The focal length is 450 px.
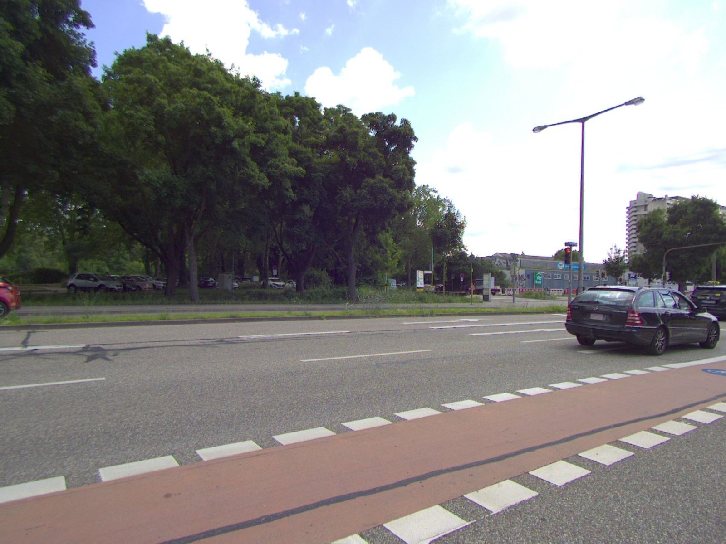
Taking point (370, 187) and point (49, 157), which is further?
point (370, 187)

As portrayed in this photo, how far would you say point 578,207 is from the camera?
24.4 m

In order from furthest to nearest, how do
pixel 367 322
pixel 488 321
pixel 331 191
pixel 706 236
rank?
pixel 706 236
pixel 331 191
pixel 488 321
pixel 367 322

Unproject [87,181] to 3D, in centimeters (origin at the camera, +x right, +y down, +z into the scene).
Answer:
(-1329, -422, 2079)

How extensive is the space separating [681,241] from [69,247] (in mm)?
70386

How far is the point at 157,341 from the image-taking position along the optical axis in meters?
8.58

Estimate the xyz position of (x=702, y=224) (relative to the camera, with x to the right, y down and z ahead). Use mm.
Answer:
(38031, -5148, 52629)

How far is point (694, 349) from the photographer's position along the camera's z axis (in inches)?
404

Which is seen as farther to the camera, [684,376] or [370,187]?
[370,187]

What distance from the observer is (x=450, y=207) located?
1340 inches

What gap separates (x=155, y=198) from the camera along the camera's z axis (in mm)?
20812

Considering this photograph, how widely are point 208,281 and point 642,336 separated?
4288 centimetres

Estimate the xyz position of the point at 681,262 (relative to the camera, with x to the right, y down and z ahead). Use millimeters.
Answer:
(36666, -1017, 53927)

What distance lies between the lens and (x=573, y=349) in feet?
31.1

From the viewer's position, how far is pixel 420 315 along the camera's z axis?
1619 cm

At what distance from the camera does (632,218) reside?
58.6 m

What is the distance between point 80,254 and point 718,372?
187ft

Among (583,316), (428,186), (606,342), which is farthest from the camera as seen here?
(428,186)

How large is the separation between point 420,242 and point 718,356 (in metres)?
61.9

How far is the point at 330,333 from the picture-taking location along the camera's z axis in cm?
1072

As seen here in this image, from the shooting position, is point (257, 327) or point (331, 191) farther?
point (331, 191)

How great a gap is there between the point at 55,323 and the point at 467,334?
1008 cm

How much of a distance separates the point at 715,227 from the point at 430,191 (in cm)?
3955
